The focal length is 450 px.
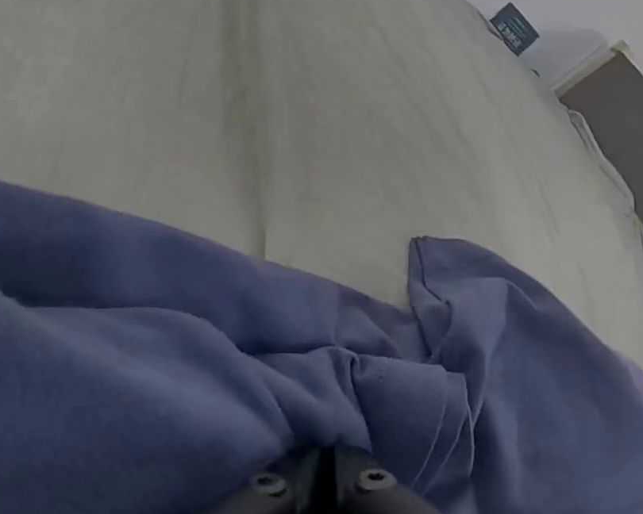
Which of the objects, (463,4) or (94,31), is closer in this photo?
(94,31)

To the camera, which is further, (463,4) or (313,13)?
(463,4)

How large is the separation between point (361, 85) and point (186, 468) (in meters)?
0.223

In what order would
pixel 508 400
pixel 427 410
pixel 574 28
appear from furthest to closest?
pixel 574 28 > pixel 508 400 > pixel 427 410

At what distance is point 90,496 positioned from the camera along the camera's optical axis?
0.073 metres

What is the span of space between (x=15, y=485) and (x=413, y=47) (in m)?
0.416

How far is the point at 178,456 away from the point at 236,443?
0.045 ft

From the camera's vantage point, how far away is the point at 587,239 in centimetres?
50.8

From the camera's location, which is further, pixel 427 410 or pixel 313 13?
pixel 313 13

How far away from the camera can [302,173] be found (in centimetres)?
16.8

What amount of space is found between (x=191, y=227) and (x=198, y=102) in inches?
2.11

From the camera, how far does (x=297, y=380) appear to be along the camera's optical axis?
0.374 ft

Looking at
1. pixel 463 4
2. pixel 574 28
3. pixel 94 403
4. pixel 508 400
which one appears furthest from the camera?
pixel 574 28

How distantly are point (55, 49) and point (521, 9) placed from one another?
1.409m

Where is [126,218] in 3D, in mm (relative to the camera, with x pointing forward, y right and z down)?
(102, -47, -9)

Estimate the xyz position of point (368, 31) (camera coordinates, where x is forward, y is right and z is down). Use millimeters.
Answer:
(312, 36, -170)

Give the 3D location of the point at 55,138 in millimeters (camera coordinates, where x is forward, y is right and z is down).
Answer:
(102, -70, -31)

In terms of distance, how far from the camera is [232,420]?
95 millimetres

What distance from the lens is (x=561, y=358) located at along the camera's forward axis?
15.8cm

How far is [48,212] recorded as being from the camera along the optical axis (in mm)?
89

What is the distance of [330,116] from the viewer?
0.669 ft

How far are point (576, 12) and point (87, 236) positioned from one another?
1.558 meters

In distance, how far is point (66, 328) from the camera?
83mm
